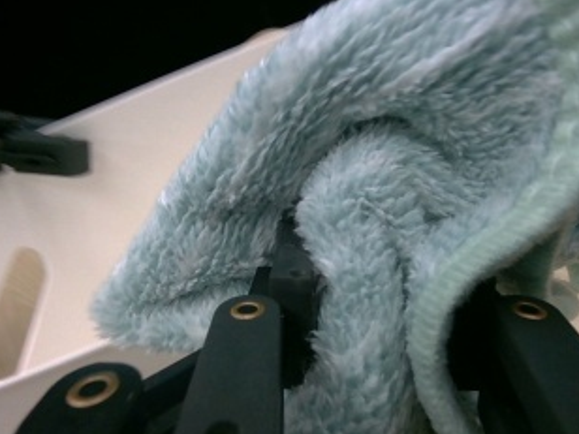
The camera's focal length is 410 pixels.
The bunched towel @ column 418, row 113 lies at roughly 0.068 metres from the camera.
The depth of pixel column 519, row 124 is 0.062 metres.
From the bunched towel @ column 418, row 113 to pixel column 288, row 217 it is 0.033 metres.
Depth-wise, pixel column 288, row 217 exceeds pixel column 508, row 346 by 0.024 metres.
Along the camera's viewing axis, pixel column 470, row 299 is 0.073 metres out.
